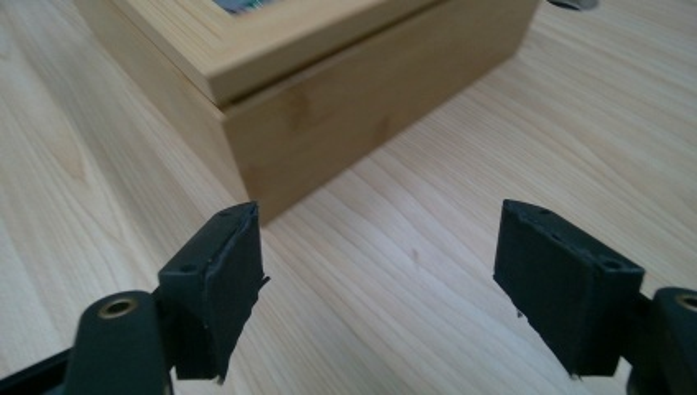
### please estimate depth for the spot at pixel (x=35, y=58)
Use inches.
Its depth is about 10.0 in.

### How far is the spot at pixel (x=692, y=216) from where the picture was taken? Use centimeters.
Roughly 18.7 cm from the viewpoint.

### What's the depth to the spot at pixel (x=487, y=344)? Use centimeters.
About 15.0 cm from the camera.

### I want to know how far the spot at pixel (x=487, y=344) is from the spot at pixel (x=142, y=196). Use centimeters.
I'd say 18.4 cm.

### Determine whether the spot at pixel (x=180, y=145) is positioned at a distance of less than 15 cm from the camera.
No

